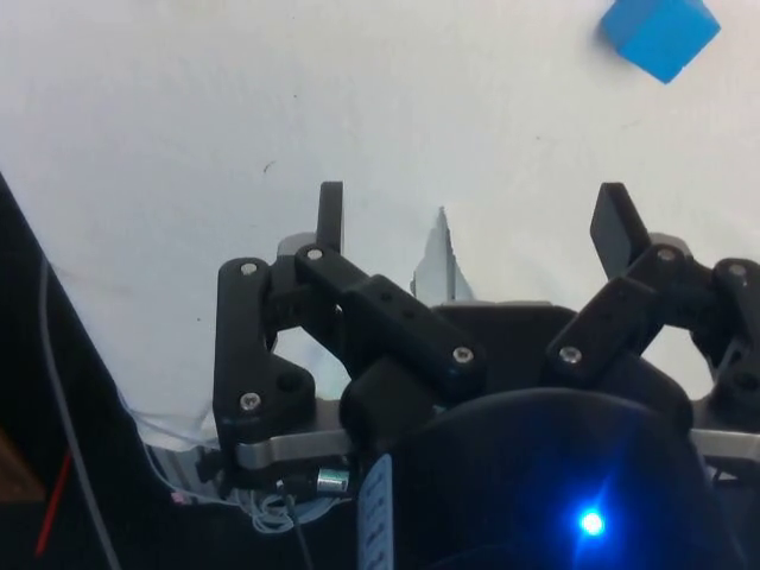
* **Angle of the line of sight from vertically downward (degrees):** 45
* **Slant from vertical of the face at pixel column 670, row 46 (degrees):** 89
